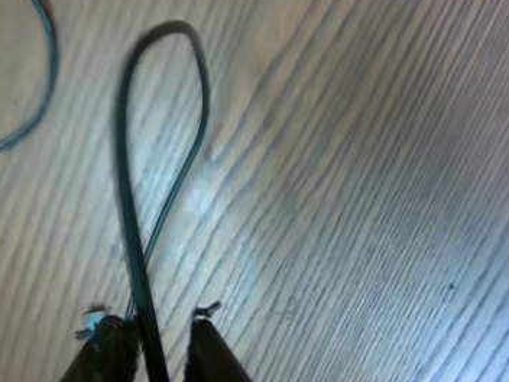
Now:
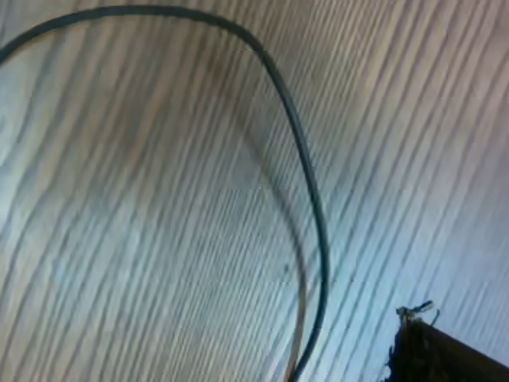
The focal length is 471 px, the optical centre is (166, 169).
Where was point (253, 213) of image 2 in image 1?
[424, 230]
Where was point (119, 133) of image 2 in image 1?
[312, 145]
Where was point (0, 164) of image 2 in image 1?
[214, 158]
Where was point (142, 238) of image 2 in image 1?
[320, 235]
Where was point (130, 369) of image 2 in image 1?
[293, 349]
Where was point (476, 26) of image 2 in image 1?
out of view
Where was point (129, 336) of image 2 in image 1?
[296, 319]
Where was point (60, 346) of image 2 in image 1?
[236, 315]
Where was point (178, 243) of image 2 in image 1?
[351, 245]
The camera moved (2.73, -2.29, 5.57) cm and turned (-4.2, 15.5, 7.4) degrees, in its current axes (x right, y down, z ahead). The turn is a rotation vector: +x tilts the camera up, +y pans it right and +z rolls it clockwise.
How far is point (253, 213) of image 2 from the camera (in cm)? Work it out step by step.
Match in image 1: (424, 230)
Lens distortion: small
Without the rotation = (424, 230) rotated by (4.2, -15.5, -7.4) degrees = (279, 168)
Disparity in y = 168 - 213 = -45 px
Pixels from centre = 168 - 169 = -1 px
Depth = (focal length * move down - pixels from centre * move ahead) / disparity = (471 * (-2.29) - (-1) * 5.57) / (-45) = (-1078.59 - (-5.57)) / (-45) = -1073.02 / (-45) = 23.8 cm
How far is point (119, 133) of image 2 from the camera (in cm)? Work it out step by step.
Match in image 1: (312, 145)
Lens distortion: small
Without the rotation = (312, 145) rotated by (4.2, -15.5, -7.4) degrees = (175, 102)
Disparity in x = 175 - 119 = 56 px
Pixels from centre = 175 - 166 = 9 px
Depth = (focal length * move right - pixels from centre * move ahead) / disparity = (471 * 2.73 - 9 * 5.57) / 56 = (1285.83 - 50.13) / 56 = 1235.7 / 56 = 22.1 cm
